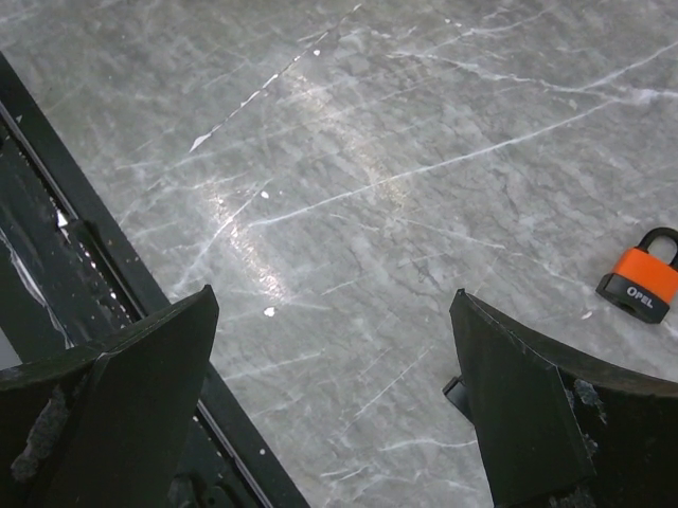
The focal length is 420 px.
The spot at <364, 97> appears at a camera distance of 37.7 cm.
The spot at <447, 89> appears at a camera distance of 36.5 cm.
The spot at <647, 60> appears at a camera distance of 34.0 cm.
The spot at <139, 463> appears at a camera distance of 9.6 cm.
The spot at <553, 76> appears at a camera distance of 35.1 cm.
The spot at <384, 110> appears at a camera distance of 37.3 cm.
